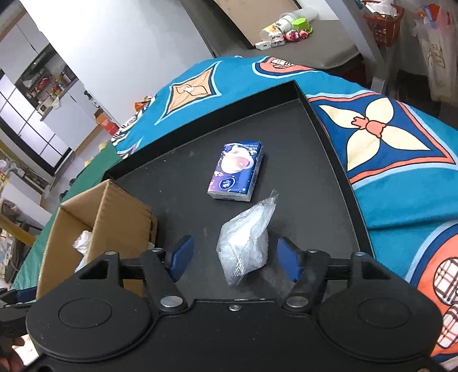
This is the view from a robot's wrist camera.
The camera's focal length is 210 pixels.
[request] the small tissue pack at pixel column 236, row 174 how wide
(in centimeters) Digits only.
[reply] 5
[request] How far would I have to move to get from the blue patterned blanket at pixel column 401, row 160 to the small tissue pack at pixel column 236, row 174 in a straight line? (in centimeters) Digits only.
[reply] 18
[request] Which lies at a shorter distance from the camera: the small tissue pack at pixel column 236, row 174 or the black tray at pixel column 329, row 149?
[reply] black tray
